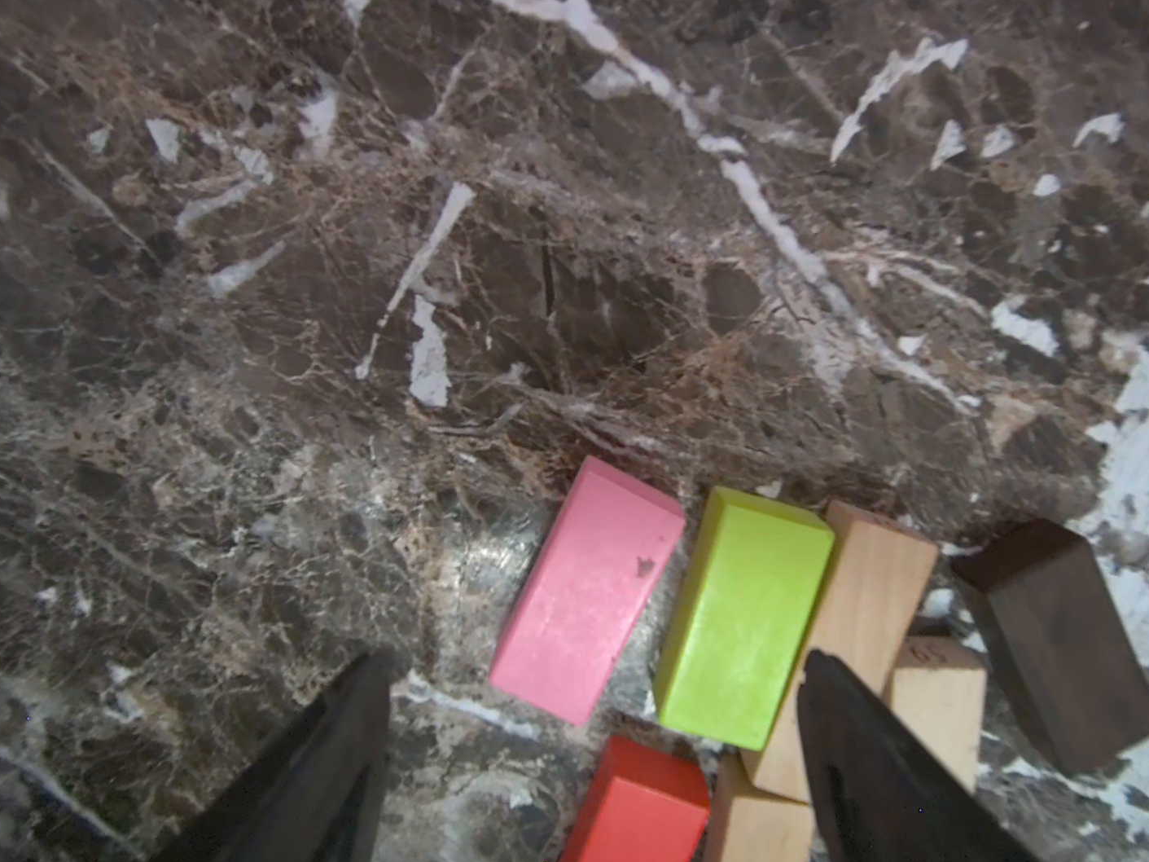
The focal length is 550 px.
### How much does the spare pink block at (585, 590) measure along its longest side?
(A) 316 millimetres (B) 62 millimetres (C) 107 millimetres (D) 184 millimetres
B

### The spare pink block at (585, 590) less wide than 50 millimetres?
(A) No (B) Yes
B

### Any idea how far the spare pink block at (585, 590) is from the red block at (636, 810)?
(A) 33 millimetres (B) 18 millimetres (C) 61 millimetres (D) 113 millimetres
C

### Distance of the bench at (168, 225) from the lens?
(A) 142 millimetres (B) 210 millimetres
A

### How far does the camera sit from the spare pink block at (585, 590)?
(A) 77 millimetres (B) 43 millimetres (C) 140 millimetres
C

### Quick one: depth of the red block at (636, 810)?
(A) 208 millimetres (B) 293 millimetres (C) 148 millimetres (D) 105 millimetres
C

